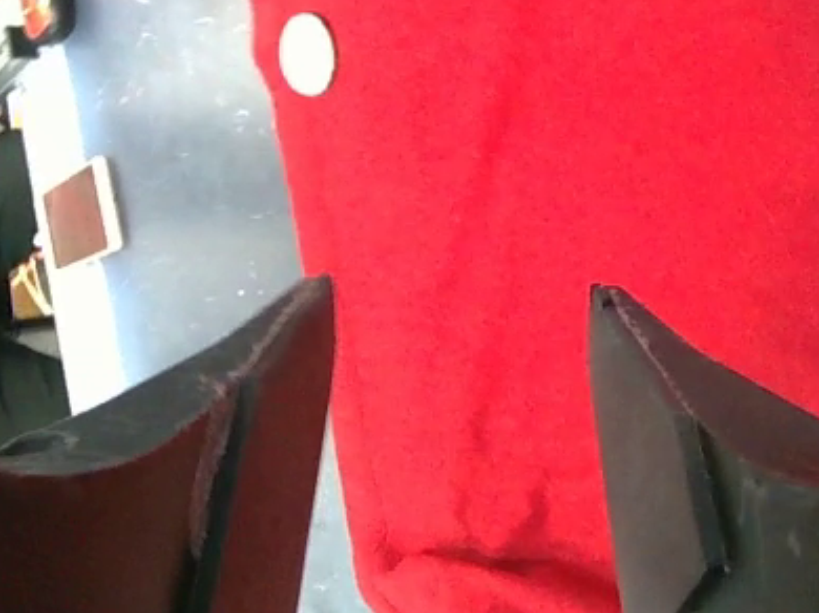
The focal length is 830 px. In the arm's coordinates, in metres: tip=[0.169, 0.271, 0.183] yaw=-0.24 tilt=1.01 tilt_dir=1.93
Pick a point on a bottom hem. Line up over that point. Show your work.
Bottom hem: pixel (431, 590)
Where the gripper would land: (803, 221)
Error right in the image ≈ -0.161 m
Error up in the image ≈ -0.190 m
Image right, in the arm's axes = (cos(yaw), sin(yaw)) = (cos(-0.24), sin(-0.24)) = (0.971, -0.238)
Image up, in the arm's axes = (-sin(yaw), cos(yaw)) = (0.238, 0.971)
Move = error right · image right + error up · image up = -0.161 · (0.971, -0.238) + (-0.190) · (0.238, 0.971) = (-0.202, -0.146) m
Goal = tip + move = (0.169, 0.271) + (-0.202, -0.146) = (-0.033, 0.125) m
Distance to move = √((-0.202)² + (-0.146)²) = 0.249 m
Lined up before moving (within 0.02 m)? 0.249 ≥ 0.02, so no
